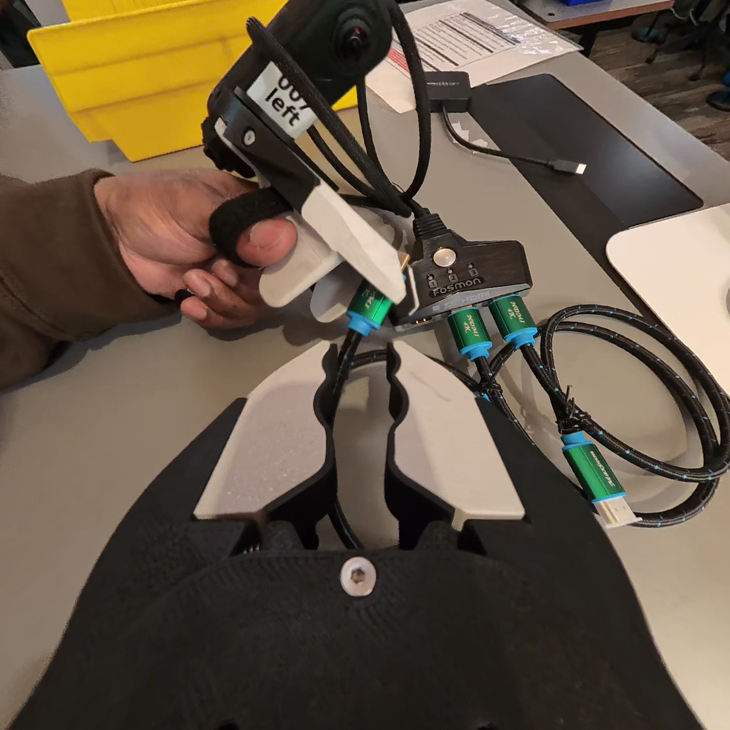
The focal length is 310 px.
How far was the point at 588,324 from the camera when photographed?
8.35 inches

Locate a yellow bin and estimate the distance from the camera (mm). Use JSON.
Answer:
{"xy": [138, 78], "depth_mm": 263}

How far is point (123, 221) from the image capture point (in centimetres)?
16.0

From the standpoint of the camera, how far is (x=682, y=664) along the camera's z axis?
0.466 ft

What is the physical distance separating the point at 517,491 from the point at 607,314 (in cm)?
21.4

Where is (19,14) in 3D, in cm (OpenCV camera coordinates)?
(-224.0, -227.0, 198.4)

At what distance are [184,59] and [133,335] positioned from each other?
0.24m

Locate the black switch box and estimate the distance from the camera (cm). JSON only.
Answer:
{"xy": [470, 273], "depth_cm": 18.6}

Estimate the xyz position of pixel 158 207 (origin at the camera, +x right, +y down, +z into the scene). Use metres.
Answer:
(-0.102, -0.078, 0.151)

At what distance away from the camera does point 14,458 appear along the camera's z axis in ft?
0.63

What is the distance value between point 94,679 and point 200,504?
28 millimetres

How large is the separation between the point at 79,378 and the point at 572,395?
335mm

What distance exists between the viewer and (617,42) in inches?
109.51

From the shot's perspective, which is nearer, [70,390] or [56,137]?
[70,390]

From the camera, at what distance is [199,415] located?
0.658 ft

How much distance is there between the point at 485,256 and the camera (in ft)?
0.62

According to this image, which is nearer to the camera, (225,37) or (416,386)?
(416,386)

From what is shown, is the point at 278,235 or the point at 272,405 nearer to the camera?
the point at 272,405

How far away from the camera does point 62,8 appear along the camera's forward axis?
2.06 meters
